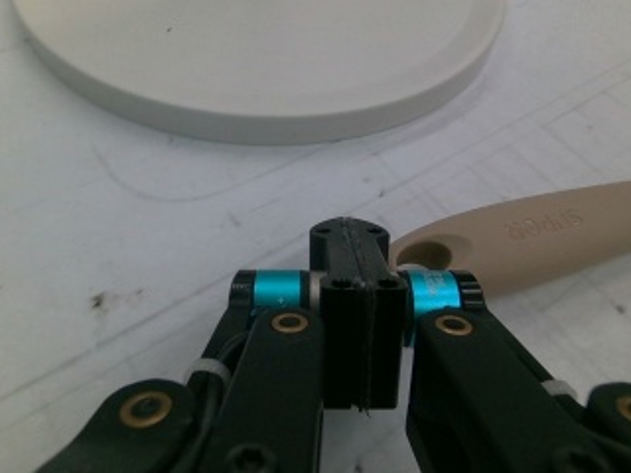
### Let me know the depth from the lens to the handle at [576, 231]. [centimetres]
12.0cm

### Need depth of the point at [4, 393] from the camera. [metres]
0.096m

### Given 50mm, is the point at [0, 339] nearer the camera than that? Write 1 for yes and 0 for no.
0

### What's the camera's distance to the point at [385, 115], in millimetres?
146mm

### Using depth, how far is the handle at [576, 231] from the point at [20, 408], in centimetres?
14.8cm

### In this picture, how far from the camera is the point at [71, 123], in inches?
5.6in

